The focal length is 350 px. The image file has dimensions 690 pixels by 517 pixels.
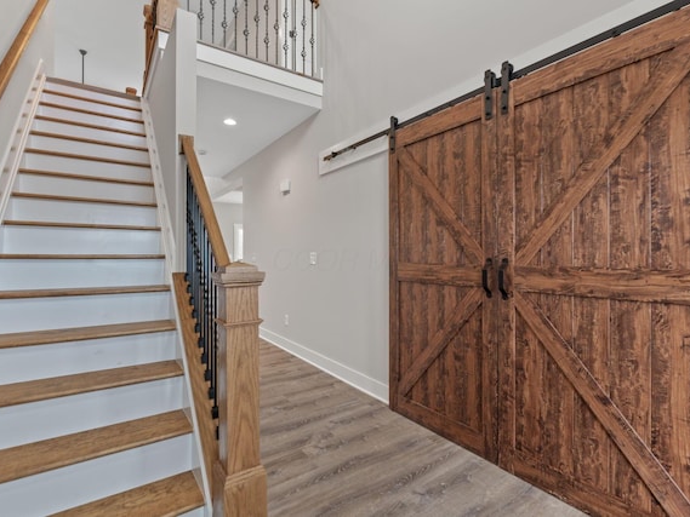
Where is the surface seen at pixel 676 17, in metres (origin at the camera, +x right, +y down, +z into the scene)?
(1.31, -0.95, 1.36)

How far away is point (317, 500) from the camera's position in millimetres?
1709

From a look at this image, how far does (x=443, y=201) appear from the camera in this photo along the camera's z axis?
2281 millimetres

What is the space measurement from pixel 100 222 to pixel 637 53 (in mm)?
3190

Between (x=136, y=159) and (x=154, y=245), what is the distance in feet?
3.62

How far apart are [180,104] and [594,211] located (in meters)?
2.44

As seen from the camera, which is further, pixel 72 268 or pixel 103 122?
pixel 103 122

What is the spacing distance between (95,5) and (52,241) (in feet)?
14.1

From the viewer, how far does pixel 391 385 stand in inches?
107

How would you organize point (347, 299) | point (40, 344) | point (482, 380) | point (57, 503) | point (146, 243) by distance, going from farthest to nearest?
point (347, 299), point (146, 243), point (482, 380), point (40, 344), point (57, 503)

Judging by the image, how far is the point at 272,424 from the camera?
2.45m

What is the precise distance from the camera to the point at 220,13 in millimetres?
6052

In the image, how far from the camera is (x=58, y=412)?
150cm

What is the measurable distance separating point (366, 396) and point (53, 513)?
2.06 meters

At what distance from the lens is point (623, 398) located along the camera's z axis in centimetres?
153

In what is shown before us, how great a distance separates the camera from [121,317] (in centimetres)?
204

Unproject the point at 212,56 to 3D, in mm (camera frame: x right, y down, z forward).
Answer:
(-1117, -1717, 2970)

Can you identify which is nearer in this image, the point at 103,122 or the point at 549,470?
the point at 549,470

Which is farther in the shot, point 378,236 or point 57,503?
point 378,236

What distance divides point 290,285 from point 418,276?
223 cm

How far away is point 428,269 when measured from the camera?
7.84 feet

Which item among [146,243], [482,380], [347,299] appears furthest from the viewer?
[347,299]

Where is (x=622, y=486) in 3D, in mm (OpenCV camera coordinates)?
(1231, 1009, 1527)
